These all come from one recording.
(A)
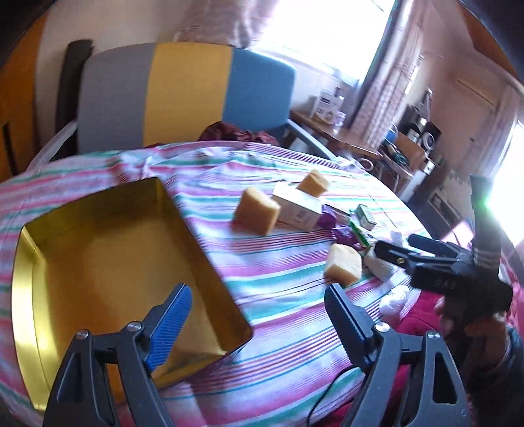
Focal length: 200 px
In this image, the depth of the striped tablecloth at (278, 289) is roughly 27.4 cm.
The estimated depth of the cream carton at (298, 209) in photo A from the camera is 36.1 cm.
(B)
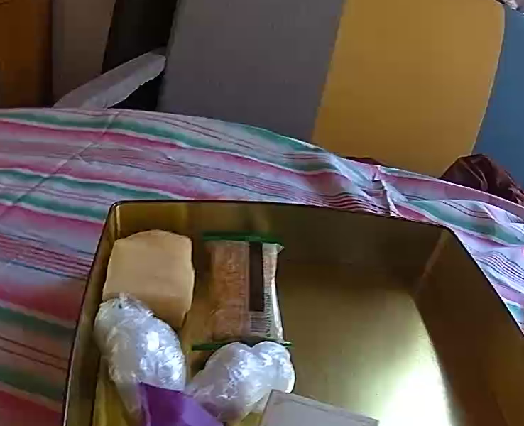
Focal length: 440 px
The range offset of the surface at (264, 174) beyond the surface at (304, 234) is 13.9 cm.
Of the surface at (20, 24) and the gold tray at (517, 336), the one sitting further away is the surface at (20, 24).
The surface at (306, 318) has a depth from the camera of 30.5 cm.
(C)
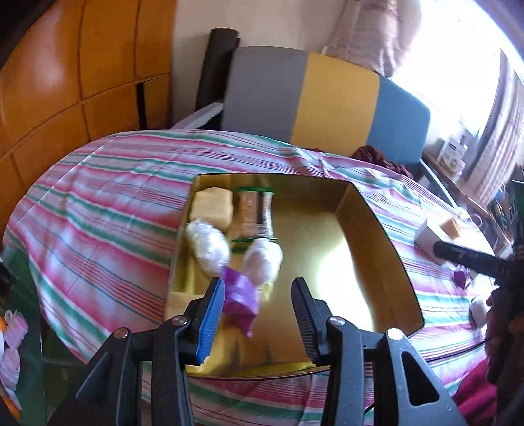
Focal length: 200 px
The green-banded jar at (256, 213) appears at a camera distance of 28.4 cm.
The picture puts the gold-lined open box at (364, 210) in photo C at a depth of 30.0 cm.
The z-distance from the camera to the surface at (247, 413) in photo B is 20.6 cm.
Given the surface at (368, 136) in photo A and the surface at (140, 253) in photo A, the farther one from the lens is the surface at (368, 136) in photo A.
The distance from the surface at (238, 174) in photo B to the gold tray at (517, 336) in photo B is 31.7 cm.
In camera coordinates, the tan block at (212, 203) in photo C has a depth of 27.8 cm.
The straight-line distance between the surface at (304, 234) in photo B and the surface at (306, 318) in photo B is 7.0 cm.
